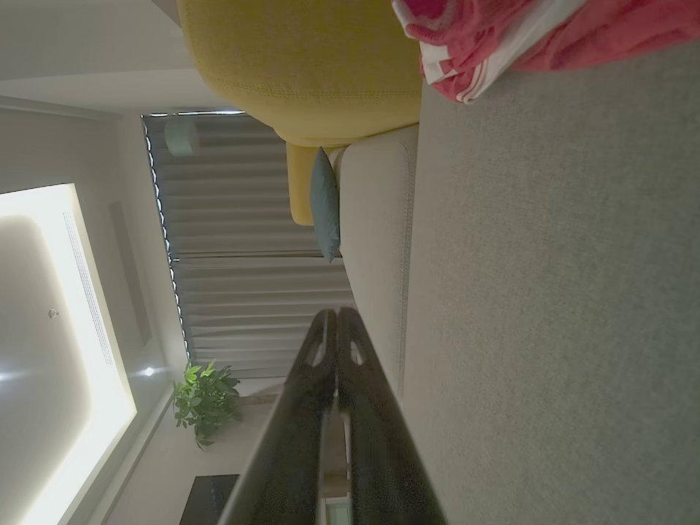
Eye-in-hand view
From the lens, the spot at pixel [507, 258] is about 0.21 m away.
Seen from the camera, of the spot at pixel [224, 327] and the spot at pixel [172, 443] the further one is the spot at pixel [224, 327].
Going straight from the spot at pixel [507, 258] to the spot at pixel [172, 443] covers 4.05 m.
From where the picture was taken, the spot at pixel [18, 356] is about 2.17 m away.
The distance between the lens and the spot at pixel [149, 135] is 3.53 m.
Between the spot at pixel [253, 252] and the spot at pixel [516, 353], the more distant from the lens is the spot at pixel [253, 252].
